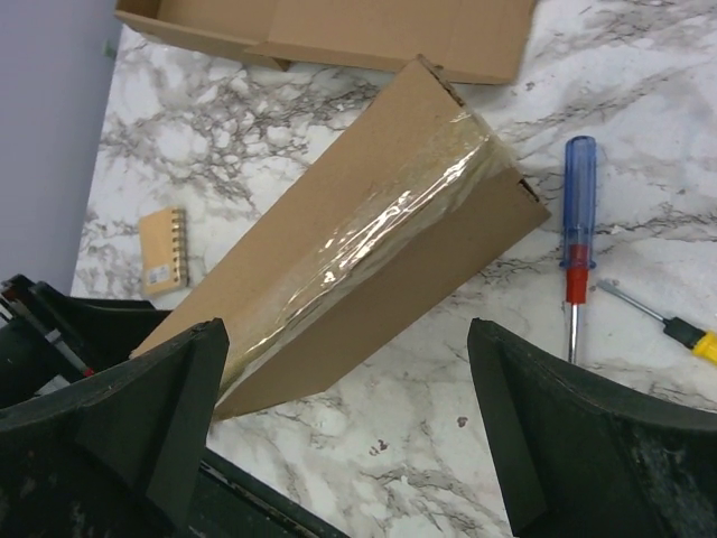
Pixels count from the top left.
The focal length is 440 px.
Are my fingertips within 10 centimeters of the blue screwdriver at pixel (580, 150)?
no

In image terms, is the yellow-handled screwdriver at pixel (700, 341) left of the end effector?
no

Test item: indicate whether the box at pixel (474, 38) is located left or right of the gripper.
right

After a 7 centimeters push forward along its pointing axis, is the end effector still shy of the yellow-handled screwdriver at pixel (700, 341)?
no

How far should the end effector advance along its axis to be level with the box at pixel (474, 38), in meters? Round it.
about 0.30 meters

